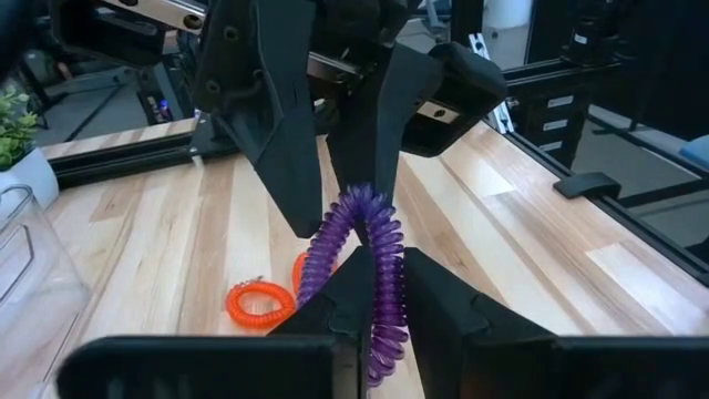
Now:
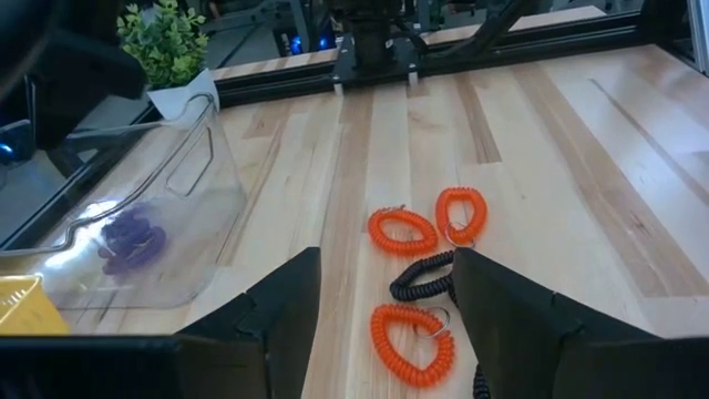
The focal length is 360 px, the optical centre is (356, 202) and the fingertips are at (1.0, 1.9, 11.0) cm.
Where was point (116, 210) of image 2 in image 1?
out of view
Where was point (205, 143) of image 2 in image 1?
[22, 242]
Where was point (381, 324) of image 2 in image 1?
out of view
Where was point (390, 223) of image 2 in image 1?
[249, 297]
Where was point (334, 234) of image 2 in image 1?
[191, 318]
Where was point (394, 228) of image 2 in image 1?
[254, 302]
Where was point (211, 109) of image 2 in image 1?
[29, 202]
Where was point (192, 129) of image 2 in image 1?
[2, 227]
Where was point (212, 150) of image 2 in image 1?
[31, 248]
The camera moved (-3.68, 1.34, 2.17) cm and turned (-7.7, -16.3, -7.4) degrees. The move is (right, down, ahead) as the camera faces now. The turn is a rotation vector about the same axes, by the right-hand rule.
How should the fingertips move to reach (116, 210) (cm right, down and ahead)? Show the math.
Match in image 1: out of view, so can't triangulate
Depth ≈ 22.3 cm
Right of the camera = (x - centre x) * depth / focal length = (116 - 356) * 22.3 / 360 = -14.9 cm
Down from the camera = (y - centre y) * depth / focal length = (210 - 202) * 22.3 / 360 = 0.5 cm
From the fingertips = (right, down, depth) - fingertips = (-14.9, 0.5, 22.3) - (1.0, 1.9, 11.0) = (-15.9, -1.4, 11.3) cm
Between the fingers? no
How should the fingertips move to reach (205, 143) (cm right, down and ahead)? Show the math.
Match in image 1: (22, 242)
Lens distortion: small, but the shift is too small to rely on once the turn is undone
Depth ≈ 30.5 cm
Right of the camera = (x - centre x) * depth / focal length = (205 - 356) * 30.5 / 360 = -12.8 cm
Down from the camera = (y - centre y) * depth / focal length = (143 - 202) * 30.5 / 360 = -5.0 cm
From the fingertips = (right, down, depth) - fingertips = (-12.8, -5.0, 30.5) - (1.0, 1.9, 11.0) = (-13.8, -6.9, 19.5) cm
Between the fingers? no
